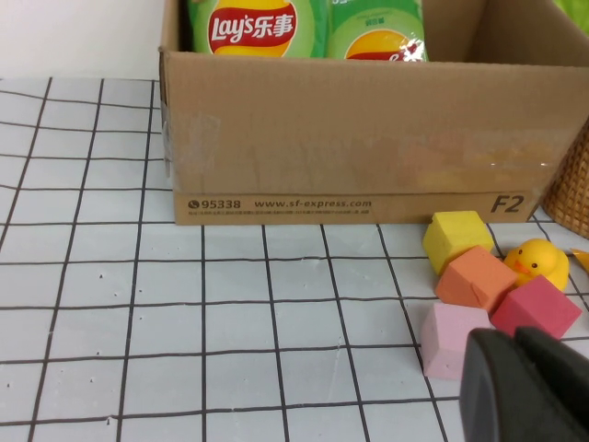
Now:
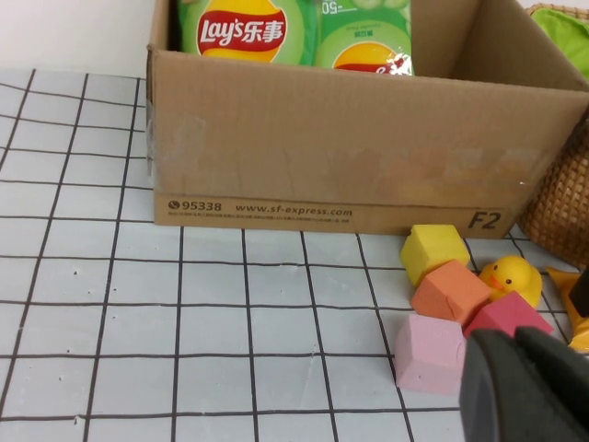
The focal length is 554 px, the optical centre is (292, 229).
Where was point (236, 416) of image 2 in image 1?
[264, 411]
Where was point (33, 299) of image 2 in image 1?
[61, 304]
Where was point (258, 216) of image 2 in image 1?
[277, 212]
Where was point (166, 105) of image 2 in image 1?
[180, 106]
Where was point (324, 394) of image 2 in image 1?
[351, 386]
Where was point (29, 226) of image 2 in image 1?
[54, 232]
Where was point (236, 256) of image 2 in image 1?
[258, 252]
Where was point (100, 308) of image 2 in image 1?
[127, 309]
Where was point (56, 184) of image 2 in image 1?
[78, 190]
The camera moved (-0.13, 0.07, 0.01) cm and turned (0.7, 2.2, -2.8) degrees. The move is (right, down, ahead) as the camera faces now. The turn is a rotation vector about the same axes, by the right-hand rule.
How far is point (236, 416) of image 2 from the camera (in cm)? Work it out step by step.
Match in image 1: (264, 411)
Lens distortion: small
Corrected for the turn = (264, 411) rotated by (-0.7, -2.2, 2.8) degrees = (233, 417)
Parallax in x = 233 - 236 = -3 px, too small to triangulate
Estimated depth ≈ 34.9 cm
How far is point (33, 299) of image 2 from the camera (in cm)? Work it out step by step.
Match in image 1: (61, 304)
Lens distortion: small
Corrected for the turn = (61, 304) rotated by (-0.7, -2.2, 2.8) degrees = (32, 300)
Parallax in x = 32 - 33 = -1 px, too small to triangulate
Estimated depth ≈ 38.5 cm
